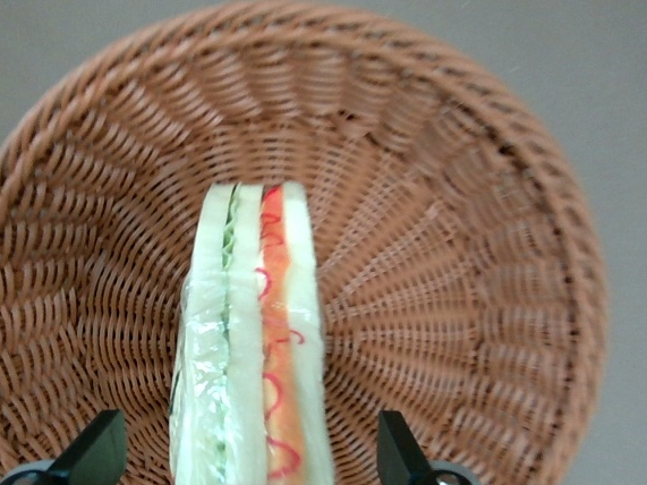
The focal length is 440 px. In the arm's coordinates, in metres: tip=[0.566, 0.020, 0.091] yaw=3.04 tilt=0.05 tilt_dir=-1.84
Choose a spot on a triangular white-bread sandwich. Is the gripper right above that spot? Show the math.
Triangular white-bread sandwich: pixel (253, 374)
Where the gripper would land: (254, 418)
Gap right in the image ≈ 0.001 m
Gap up in the image ≈ 0.021 m
Image right, in the arm's axes = (cos(yaw), sin(yaw)) = (cos(3.04), sin(3.04)) = (-0.995, 0.101)
Image up, in the arm's axes = (-sin(yaw), cos(yaw)) = (-0.101, -0.995)
Move = gap right · image right + gap up · image up = 0.001 · (-0.995, 0.101) + 0.021 · (-0.101, -0.995) = (-0.003, -0.021) m
New position = tip + move = (0.566, 0.020) + (-0.003, -0.021) = (0.563, -0.001) m
Length of the move = √((-0.003)² + (-0.021)²) = 0.021 m
Lined up (within 0.02 m)? 0.021 ≥ 0.02, so no
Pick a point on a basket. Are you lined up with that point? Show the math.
Basket: pixel (454, 227)
Where the gripper would land: (254, 418)
Gap right in the image ≈ 0.103 m
Gap up in the image ≈ 0.070 m
Image right, in the arm's axes = (cos(yaw), sin(yaw)) = (cos(3.04), sin(3.04)) = (-0.995, 0.101)
Image up, in the arm's axes = (-sin(yaw), cos(yaw)) = (-0.101, -0.995)
Move = gap right · image right + gap up · image up = 0.103 · (-0.995, 0.101) + 0.070 · (-0.101, -0.995) = (-0.110, -0.059) m
New position = tip + move = (0.566, 0.020) + (-0.110, -0.059) = (0.456, -0.039) m
Length of the move = √((-0.110)² + (-0.059)²) = 0.125 m
Lined up (within 0.02 m)? 0.125 ≥ 0.02, so no
